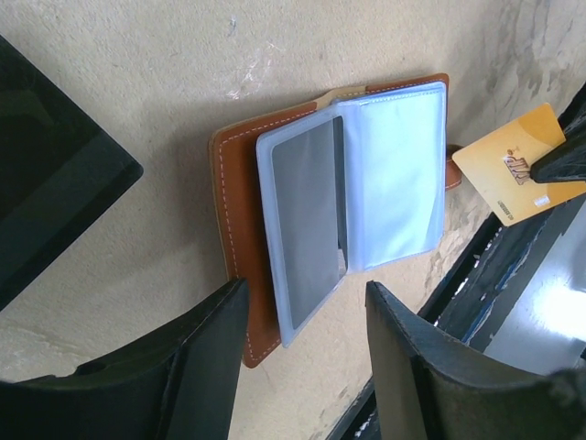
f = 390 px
Q1. Depth reading at the gold card at (493, 162)? [inches] Roughly is fine. Format: JSON
A1. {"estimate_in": 9}

Q2. Depth reading at the card holder at (351, 162)? [inches] Roughly is fine. Format: JSON
A2. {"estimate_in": 8}

Q3. left or right of the gripper, the gold card at (493, 162)? Format: JSON
A3. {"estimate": "right"}

Q4. On which side, left or right, of the fingers is the card holder at (351, 162)? Format: JSON
A4. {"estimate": "right"}

